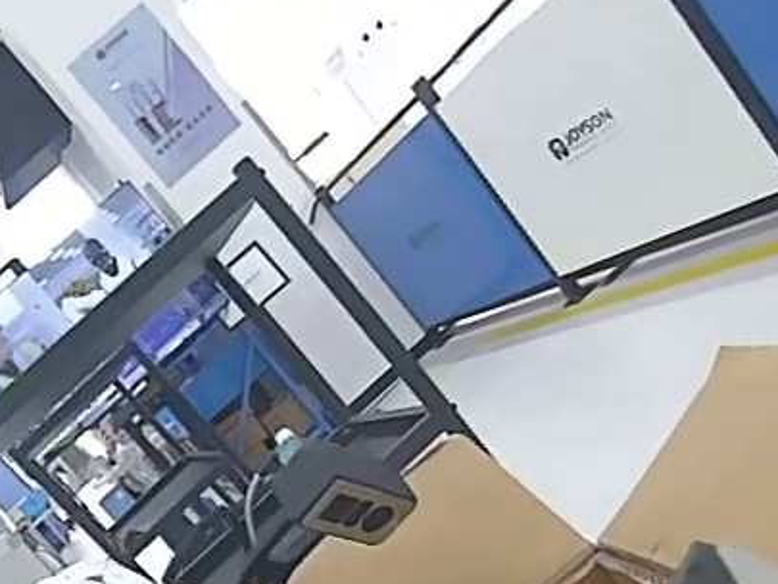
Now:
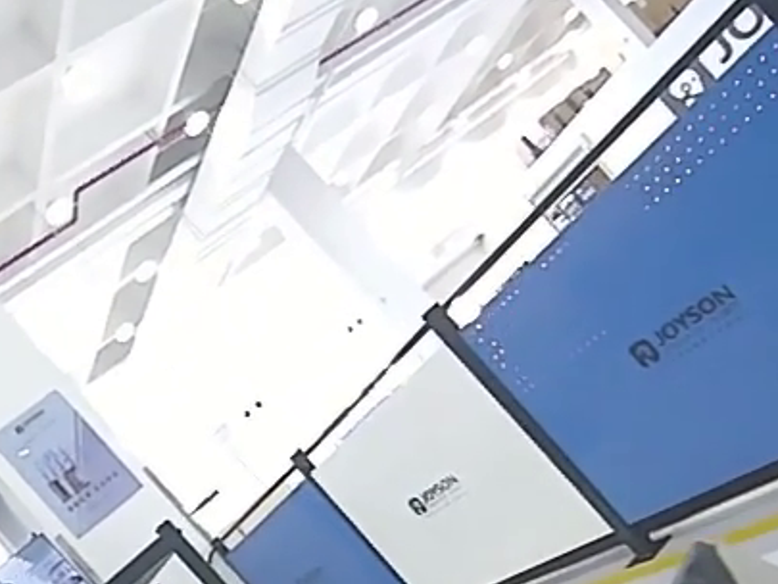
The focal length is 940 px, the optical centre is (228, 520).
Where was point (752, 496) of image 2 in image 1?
out of view
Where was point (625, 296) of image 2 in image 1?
out of view
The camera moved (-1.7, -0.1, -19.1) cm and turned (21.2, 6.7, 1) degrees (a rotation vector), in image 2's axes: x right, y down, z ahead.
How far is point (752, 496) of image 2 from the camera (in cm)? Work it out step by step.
Match in image 1: out of view, so can't triangulate
Depth ≈ 298.1 cm
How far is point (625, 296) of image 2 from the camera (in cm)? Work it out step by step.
Match in image 1: out of view, so can't triangulate
Depth ≈ 277.9 cm
